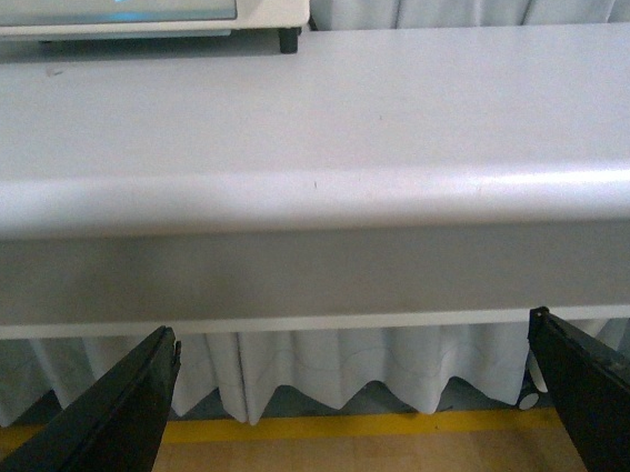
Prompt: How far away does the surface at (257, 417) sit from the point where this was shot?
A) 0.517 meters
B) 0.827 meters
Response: B) 0.827 meters

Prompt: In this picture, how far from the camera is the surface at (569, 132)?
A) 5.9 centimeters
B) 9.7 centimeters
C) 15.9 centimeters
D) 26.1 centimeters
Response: D) 26.1 centimeters

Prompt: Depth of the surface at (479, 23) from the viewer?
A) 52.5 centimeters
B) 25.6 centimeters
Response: A) 52.5 centimeters

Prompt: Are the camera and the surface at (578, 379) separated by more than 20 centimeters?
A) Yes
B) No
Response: B) No

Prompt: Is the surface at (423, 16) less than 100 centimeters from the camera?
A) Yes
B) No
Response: A) Yes

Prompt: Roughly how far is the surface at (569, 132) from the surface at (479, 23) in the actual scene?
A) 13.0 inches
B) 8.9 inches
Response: A) 13.0 inches

